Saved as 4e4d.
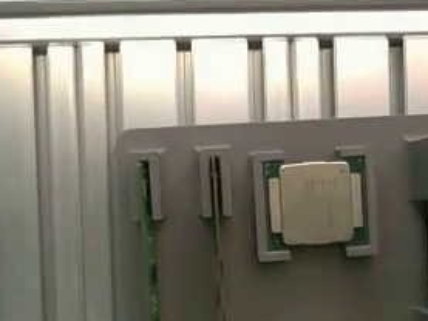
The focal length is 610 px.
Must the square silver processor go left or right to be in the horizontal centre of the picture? Left.
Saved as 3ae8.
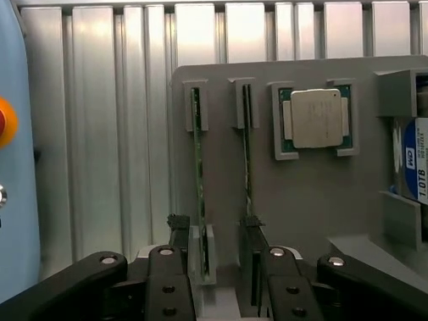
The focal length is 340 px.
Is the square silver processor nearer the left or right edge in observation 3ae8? Right.
